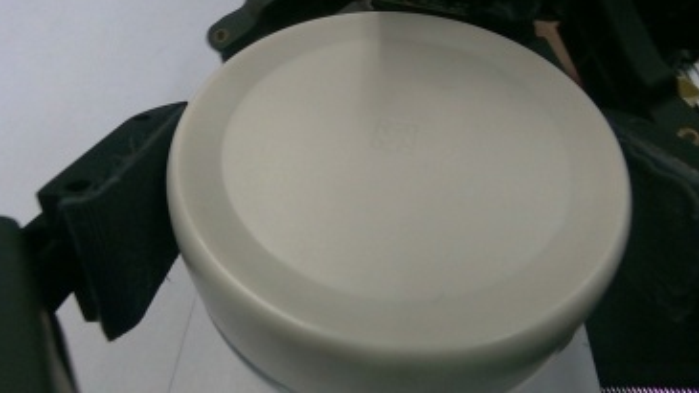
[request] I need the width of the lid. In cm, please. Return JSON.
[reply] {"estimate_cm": 8.0}
